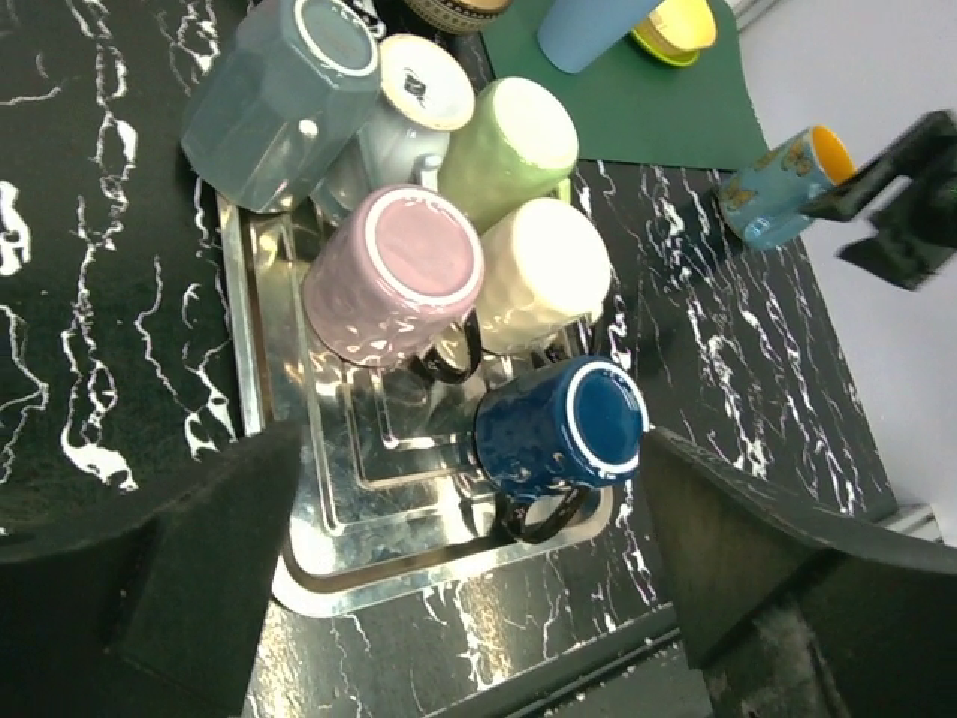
<question>Which of the glossy dark blue ceramic mug at [559, 433] or the lilac mug at [397, 277] would a right-to-left scan of the image pass over second?</question>
<answer>The lilac mug.</answer>
<question>If the camera were centred on the glossy dark blue ceramic mug at [559, 433] and should pan to centre the lilac mug at [397, 277], which pan direction would be an error, right or left?</question>
<answer>Right.</answer>
